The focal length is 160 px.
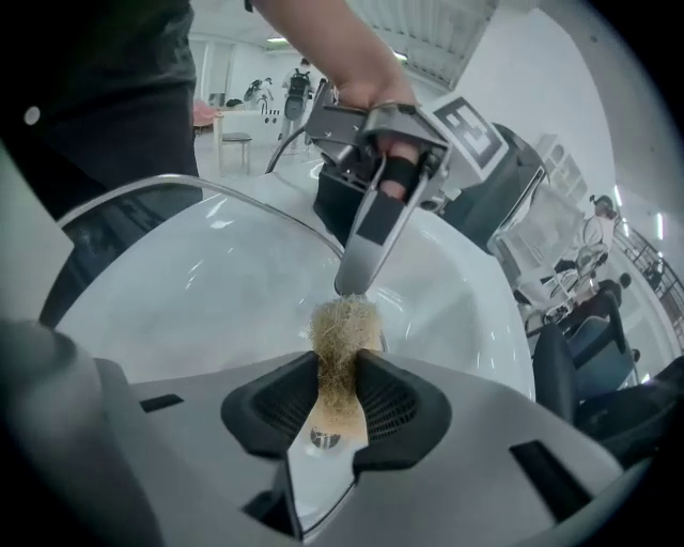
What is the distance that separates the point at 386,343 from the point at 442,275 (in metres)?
0.129

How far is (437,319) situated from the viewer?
0.652 feet

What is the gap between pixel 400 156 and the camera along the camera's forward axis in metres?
0.096

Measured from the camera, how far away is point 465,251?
240mm

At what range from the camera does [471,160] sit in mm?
79

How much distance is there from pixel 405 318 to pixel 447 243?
0.138 meters

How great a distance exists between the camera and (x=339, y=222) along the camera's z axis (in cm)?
16.1

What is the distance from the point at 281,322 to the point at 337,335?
0.338 ft

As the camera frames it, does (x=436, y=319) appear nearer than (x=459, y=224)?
Yes

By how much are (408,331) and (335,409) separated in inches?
6.48

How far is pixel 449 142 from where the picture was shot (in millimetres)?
76

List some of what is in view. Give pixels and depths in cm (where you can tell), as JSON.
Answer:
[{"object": "scrubber", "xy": [342, 332], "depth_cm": 9.7}, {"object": "glass", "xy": [204, 279]}]

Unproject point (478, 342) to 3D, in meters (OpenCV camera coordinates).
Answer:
(0.149, 0.080, 0.135)

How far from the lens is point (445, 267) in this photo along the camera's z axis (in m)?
0.215

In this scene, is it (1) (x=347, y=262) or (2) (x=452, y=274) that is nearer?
(1) (x=347, y=262)

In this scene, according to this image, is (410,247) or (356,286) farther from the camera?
(410,247)

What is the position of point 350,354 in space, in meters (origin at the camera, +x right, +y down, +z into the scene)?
(0.006, 0.054, 0.094)

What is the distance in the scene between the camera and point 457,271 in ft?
0.680
